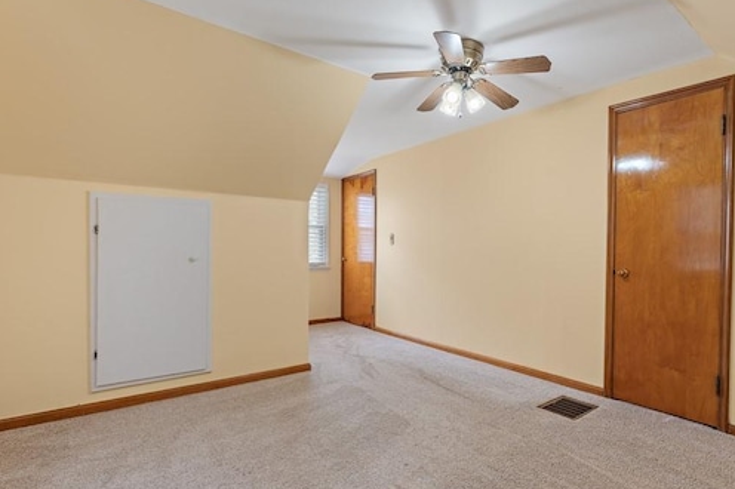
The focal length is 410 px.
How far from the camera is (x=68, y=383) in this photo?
2732 millimetres

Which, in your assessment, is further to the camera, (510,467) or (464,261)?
(464,261)

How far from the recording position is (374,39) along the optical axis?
2.35m

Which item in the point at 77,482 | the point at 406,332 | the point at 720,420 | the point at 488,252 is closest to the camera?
the point at 77,482

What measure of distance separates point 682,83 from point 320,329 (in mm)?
4507

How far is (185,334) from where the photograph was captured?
3151mm

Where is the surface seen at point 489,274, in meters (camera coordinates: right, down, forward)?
(1.18, 0.29, 3.85)

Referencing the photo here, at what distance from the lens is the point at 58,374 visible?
2.70 m

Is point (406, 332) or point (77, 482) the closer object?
point (77, 482)

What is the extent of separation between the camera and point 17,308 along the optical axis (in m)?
2.59

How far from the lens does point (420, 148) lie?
4698 millimetres

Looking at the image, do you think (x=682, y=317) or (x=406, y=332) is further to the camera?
(x=406, y=332)

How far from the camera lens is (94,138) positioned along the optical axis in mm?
2609

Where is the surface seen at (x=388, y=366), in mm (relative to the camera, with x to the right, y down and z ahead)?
(207, 1127, 3739)

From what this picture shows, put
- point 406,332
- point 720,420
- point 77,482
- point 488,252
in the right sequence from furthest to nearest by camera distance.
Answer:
point 406,332
point 488,252
point 720,420
point 77,482

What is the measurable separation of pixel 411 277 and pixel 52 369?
10.9 feet

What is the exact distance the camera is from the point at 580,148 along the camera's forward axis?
3126mm

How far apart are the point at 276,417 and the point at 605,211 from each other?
2.74 meters

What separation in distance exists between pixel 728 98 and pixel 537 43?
47.8 inches

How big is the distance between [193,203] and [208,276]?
0.57 meters

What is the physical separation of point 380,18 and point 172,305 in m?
2.41

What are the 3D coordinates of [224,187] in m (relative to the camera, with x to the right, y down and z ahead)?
(-1.12, -0.45, 3.30)

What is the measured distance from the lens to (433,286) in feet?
14.8
